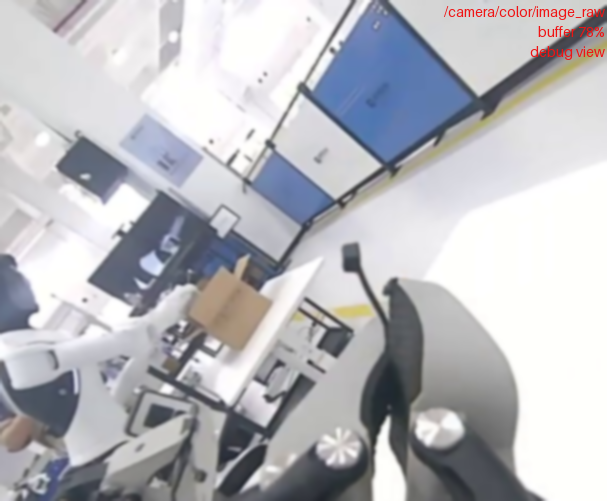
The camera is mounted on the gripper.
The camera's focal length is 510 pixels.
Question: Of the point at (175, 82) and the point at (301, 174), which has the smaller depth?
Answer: The point at (301, 174)

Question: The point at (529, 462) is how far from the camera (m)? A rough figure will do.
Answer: 0.3 m

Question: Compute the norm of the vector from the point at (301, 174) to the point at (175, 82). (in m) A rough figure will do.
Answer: 2.8 m

